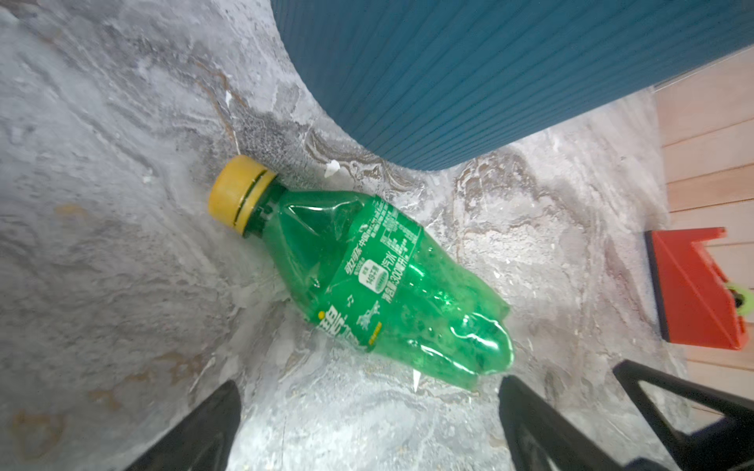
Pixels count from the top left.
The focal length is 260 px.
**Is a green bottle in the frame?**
Yes.

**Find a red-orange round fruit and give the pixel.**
Not found.

